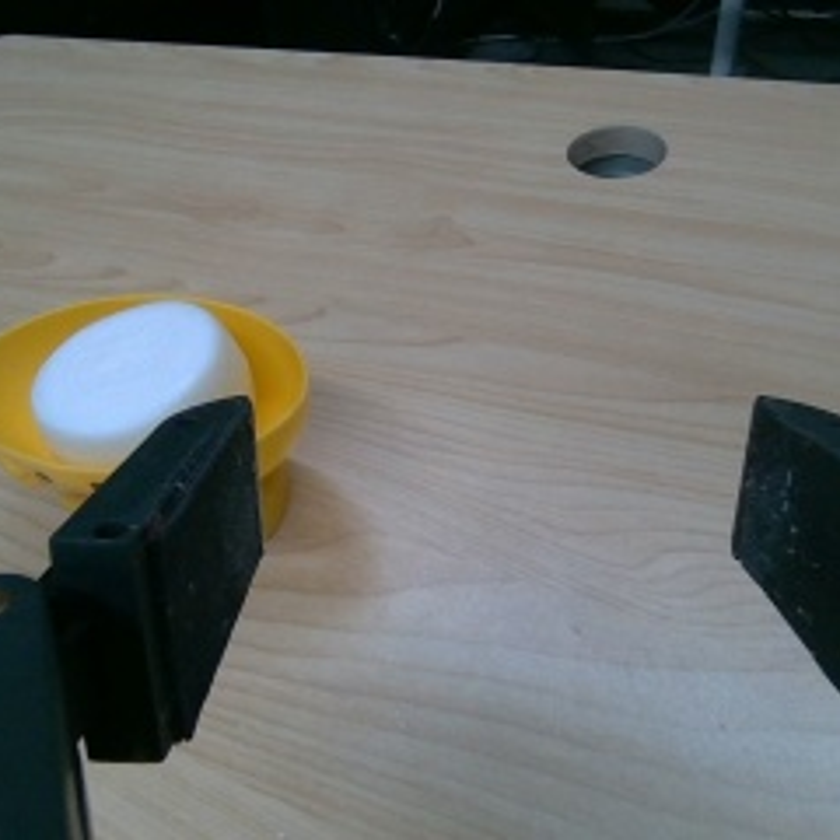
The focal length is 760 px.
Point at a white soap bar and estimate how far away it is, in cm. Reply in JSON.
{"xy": [152, 358], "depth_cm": 23.5}
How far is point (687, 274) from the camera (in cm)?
32.2
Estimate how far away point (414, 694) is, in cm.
22.1
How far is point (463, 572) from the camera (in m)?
0.244
